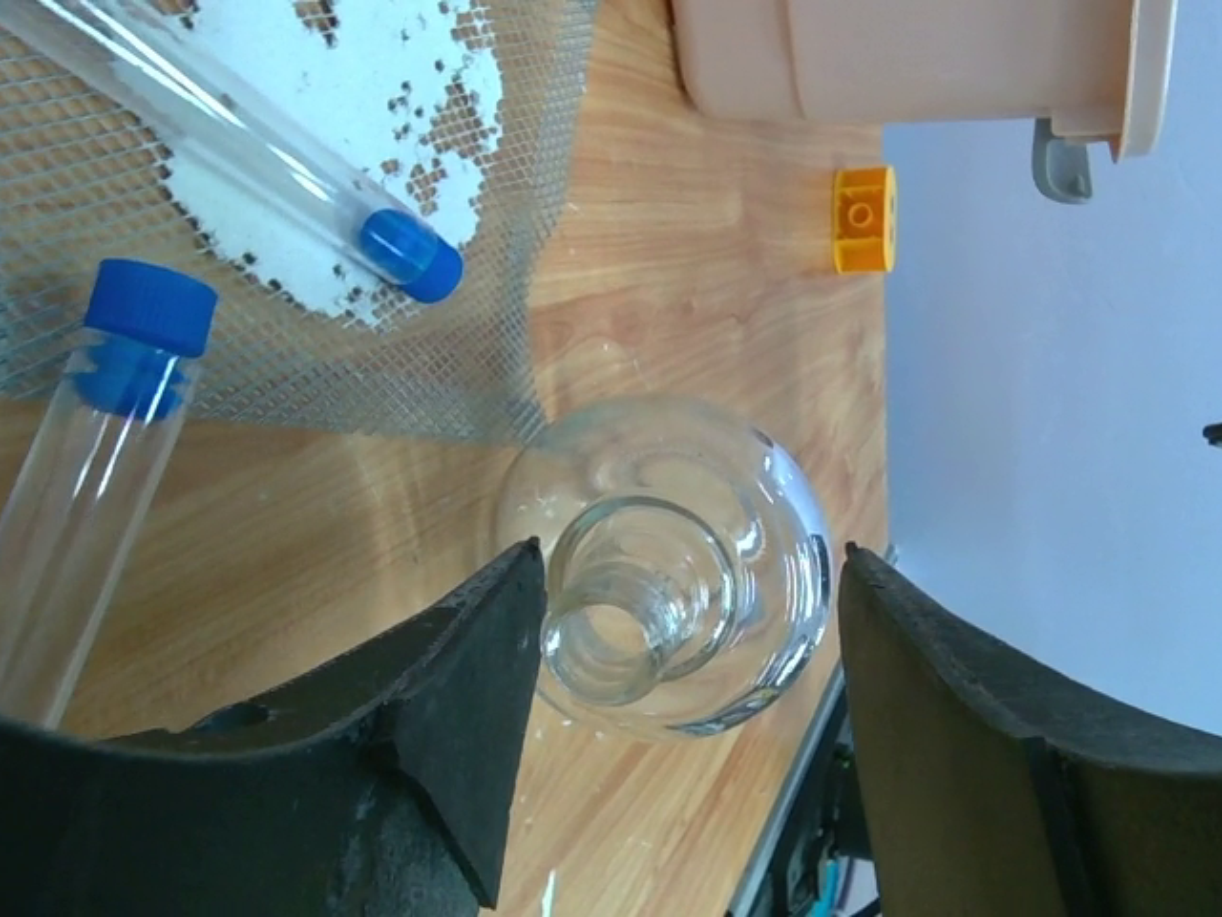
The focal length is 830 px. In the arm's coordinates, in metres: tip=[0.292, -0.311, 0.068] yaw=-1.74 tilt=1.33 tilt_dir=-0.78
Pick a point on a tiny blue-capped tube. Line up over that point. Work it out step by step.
Tiny blue-capped tube: at (14, 658)
Spot straight below the gripper: (575, 556)
Error right in the image ≈ -0.080 m
Error up in the image ≈ -0.008 m
Image right, in the arm's axes = (cos(yaw), sin(yaw)) = (cos(-1.74), sin(-1.74)) = (-0.168, -0.986)
Image up, in the arm's axes = (-sin(yaw), cos(yaw)) = (0.986, -0.168)
Move = error right × image right + error up × image up = -0.080 × (-0.168, -0.986) + (-0.008) × (0.986, -0.168) = (0.006, 0.080) m
Goal = tip + move = (0.292, -0.311) + (0.006, 0.080) = (0.298, -0.231) m
Distance to move = √(0.006² + 0.080²) = 0.080 m
Lined up before the move (within 0.02 m)? 0.080 ≥ 0.02, so no
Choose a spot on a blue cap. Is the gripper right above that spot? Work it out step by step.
Blue cap: at (153, 304)
Spot straight below the gripper: (575, 556)
Error right in the image ≈ -0.074 m
Error up in the image ≈ 0.034 m
Image right, in the arm's axes = (cos(yaw), sin(yaw)) = (cos(-1.74), sin(-1.74)) = (-0.168, -0.986)
Image up, in the arm's axes = (-sin(yaw), cos(yaw)) = (0.986, -0.168)
Move = error right × image right + error up × image up = -0.074 × (-0.168, -0.986) + 0.034 × (0.986, -0.168) = (0.046, 0.067) m
Goal = tip + move = (0.292, -0.311) + (0.046, 0.067) = (0.338, -0.244) m
Distance to move = √(0.046² + 0.067²) = 0.081 m
Lined up (within 0.02 m)? 0.081 ≥ 0.02, so no
